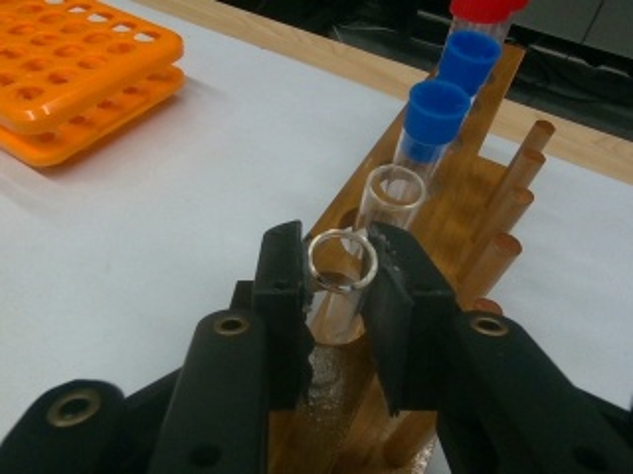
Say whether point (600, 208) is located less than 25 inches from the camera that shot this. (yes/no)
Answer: yes
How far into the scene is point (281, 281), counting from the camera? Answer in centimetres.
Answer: approx. 8.0 centimetres
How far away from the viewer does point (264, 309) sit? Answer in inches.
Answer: approx. 3.0 inches
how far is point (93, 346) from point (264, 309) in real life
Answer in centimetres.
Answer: approx. 14.5 centimetres
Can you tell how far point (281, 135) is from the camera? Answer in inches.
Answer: approx. 11.8 inches
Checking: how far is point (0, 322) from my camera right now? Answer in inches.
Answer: approx. 7.3 inches
